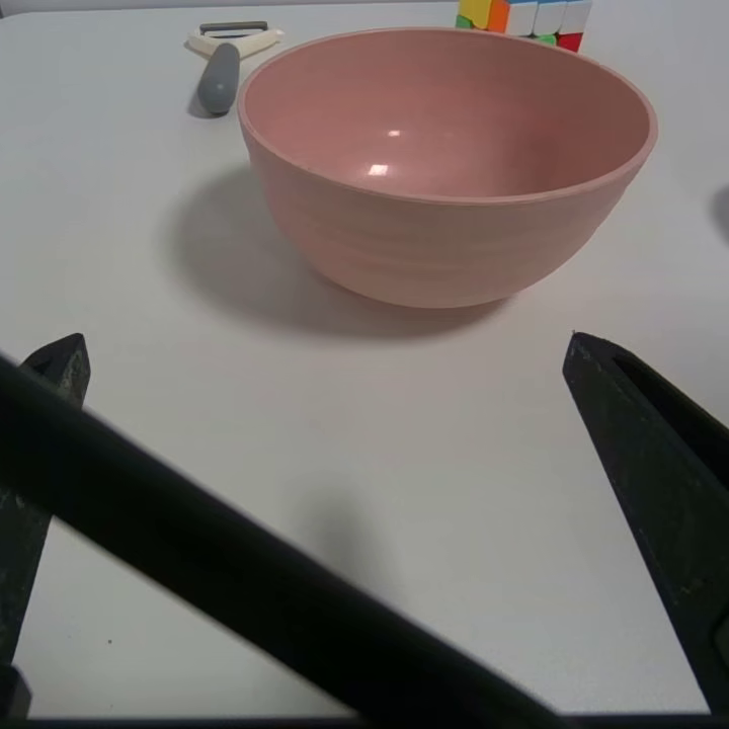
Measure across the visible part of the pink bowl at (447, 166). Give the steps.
Physical size ≈ 12.5 cm
Edges: (252, 168), (640, 168)
Size in pixels = 640 - 252 = 388 px
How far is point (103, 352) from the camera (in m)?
0.256
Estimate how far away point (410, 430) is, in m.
0.224
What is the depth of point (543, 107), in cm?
27.8
